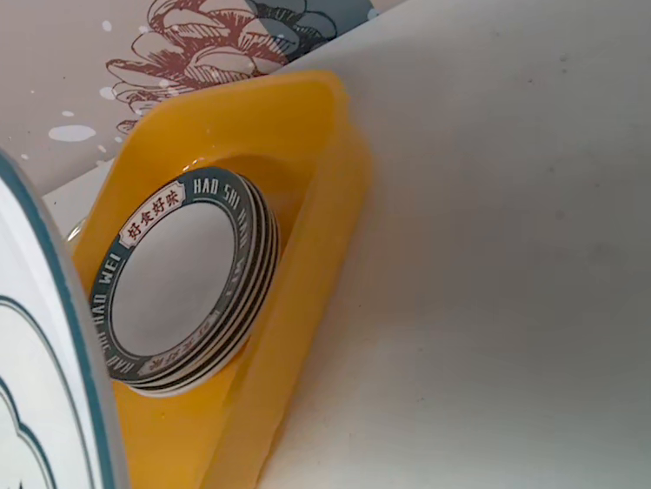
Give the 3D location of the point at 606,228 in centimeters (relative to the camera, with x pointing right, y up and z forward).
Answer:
(13.1, 0.6, 35.5)

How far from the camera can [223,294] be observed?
405 millimetres

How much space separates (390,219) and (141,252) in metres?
0.207

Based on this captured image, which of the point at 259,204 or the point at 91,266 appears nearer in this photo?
the point at 259,204

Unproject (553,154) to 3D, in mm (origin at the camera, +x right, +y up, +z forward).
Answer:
(117, 46, 389)

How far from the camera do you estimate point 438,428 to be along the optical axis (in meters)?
0.343

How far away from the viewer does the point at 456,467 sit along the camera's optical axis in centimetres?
32.9

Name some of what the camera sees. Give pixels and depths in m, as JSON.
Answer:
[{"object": "yellow-orange plastic bin", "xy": [314, 202], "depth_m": 0.363}]

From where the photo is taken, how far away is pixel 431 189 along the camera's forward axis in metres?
0.419

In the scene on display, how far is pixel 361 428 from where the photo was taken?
0.362m

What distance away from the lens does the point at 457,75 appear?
45.3 centimetres

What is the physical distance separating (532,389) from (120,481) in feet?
0.930

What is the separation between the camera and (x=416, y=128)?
45.0 centimetres

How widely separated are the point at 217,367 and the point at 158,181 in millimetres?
213

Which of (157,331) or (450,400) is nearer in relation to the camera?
(450,400)

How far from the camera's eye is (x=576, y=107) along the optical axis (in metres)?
0.396

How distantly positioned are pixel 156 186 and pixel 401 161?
0.227 m

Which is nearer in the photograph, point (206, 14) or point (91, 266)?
point (91, 266)
